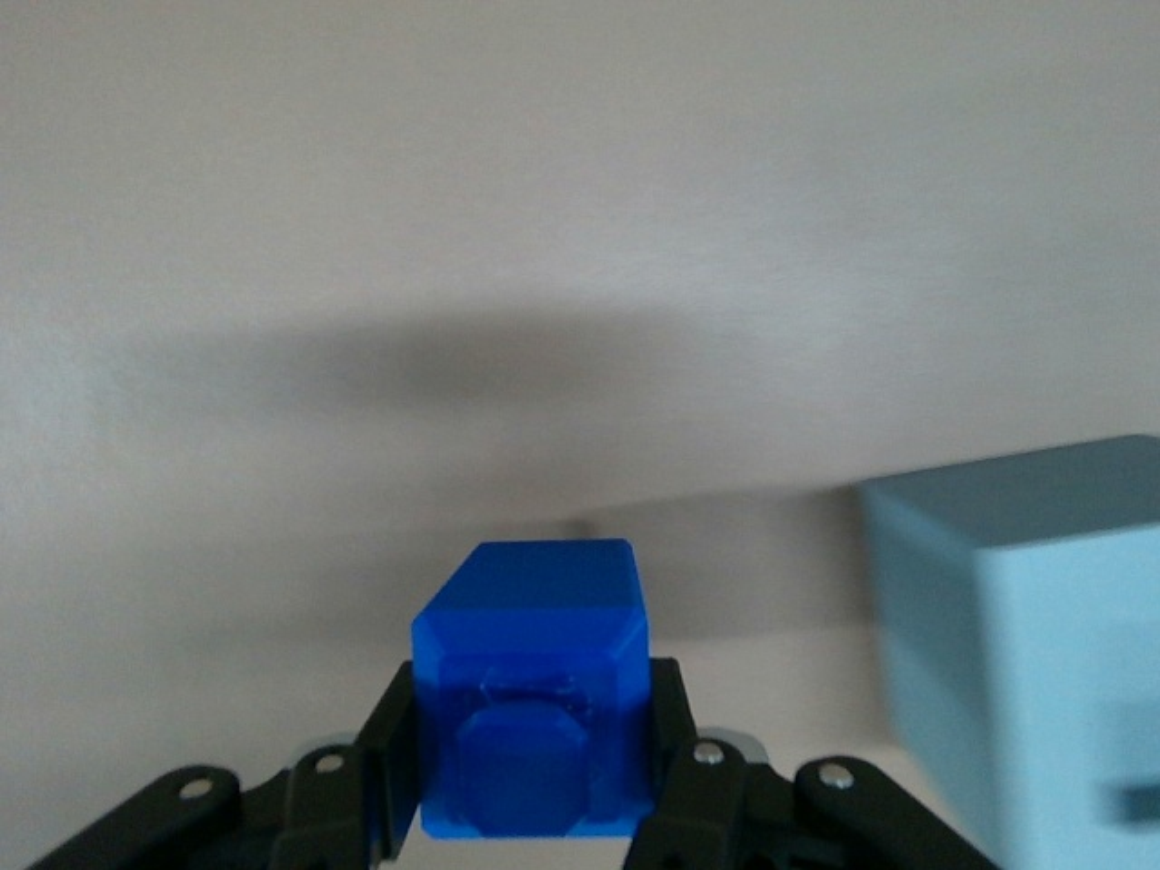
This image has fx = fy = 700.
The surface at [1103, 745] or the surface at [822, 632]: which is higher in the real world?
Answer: surface at [1103, 745]
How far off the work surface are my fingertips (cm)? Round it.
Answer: 8
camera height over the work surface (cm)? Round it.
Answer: 23
